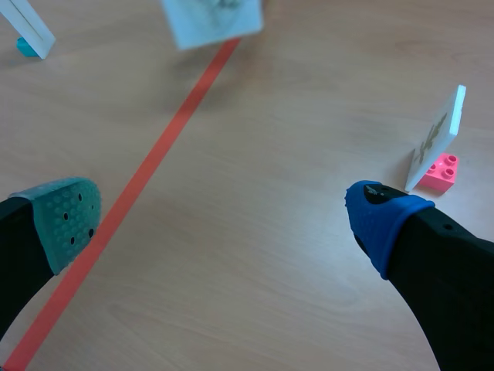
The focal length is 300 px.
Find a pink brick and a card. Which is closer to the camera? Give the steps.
Pink brick: pixel (440, 177), depth ≈ 29.2 cm
Card: pixel (444, 127), depth ≈ 24.2 cm
Depths: 24.2 < 29.2
Answer: card
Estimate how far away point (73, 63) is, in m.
0.442
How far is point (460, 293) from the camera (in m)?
0.066
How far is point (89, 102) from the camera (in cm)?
40.3
